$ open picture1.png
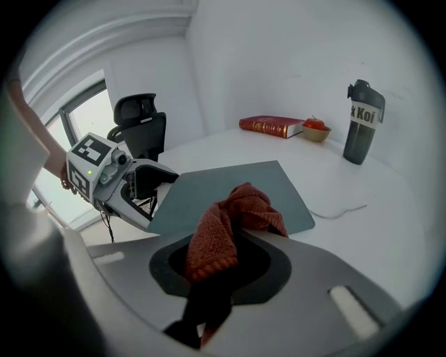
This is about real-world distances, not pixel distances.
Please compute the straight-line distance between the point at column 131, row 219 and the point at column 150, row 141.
Looks like 866 mm.
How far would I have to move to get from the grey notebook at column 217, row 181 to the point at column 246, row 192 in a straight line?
Just about 87 mm.
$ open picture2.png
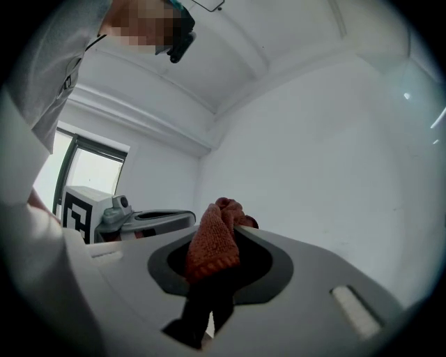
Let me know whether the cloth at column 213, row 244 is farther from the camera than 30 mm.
Yes.
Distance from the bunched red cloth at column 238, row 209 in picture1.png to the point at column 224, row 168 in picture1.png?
About 131 mm apart.
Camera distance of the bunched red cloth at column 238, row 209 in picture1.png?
The depth is 108 mm.
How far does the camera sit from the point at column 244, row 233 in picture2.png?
It's about 85 mm away.
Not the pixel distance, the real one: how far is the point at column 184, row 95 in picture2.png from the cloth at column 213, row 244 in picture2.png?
Around 2270 mm.
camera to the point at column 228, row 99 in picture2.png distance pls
About 1782 mm.
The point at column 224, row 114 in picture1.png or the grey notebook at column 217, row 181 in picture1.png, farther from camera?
The point at column 224, row 114 in picture1.png sits farther back.
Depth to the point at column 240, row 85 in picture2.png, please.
The depth is 1661 mm.
